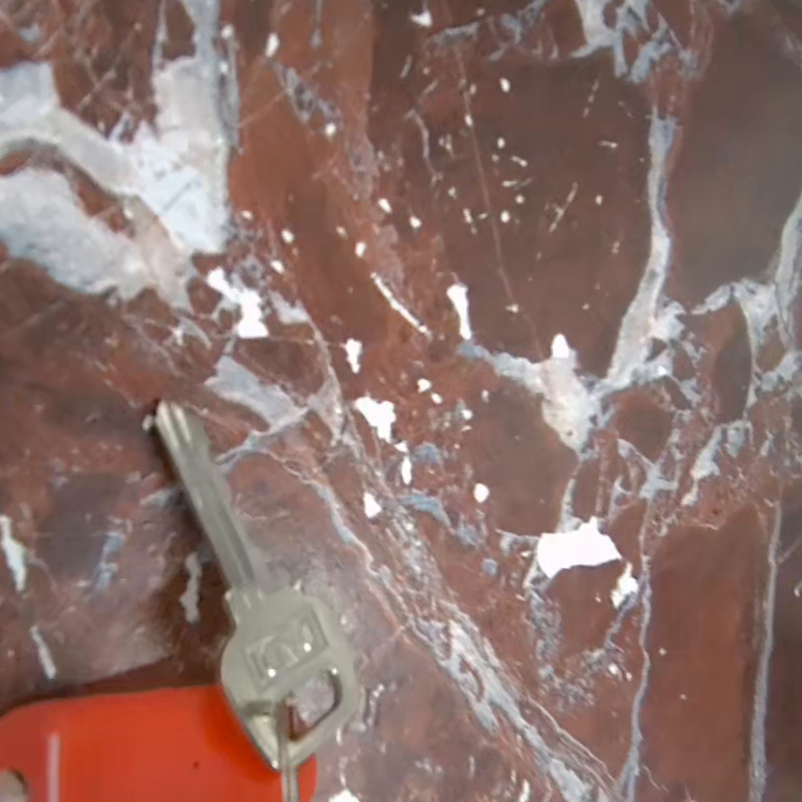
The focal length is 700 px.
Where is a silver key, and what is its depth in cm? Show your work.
Location: (286, 648)
Opposite edges: (157, 409), (323, 742)
Span in the image = √((323 - 157)² + (742 - 409)²) = 372 px
Actual span ≈ 5.4 cm
Depth = focal length · actual span / span in the image = 700 · 5.4 / 372 = 10.2 cm
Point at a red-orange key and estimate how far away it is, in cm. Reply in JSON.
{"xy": [113, 781], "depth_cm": 9.6}
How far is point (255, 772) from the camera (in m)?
0.103
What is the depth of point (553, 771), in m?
0.157
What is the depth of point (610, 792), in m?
0.167
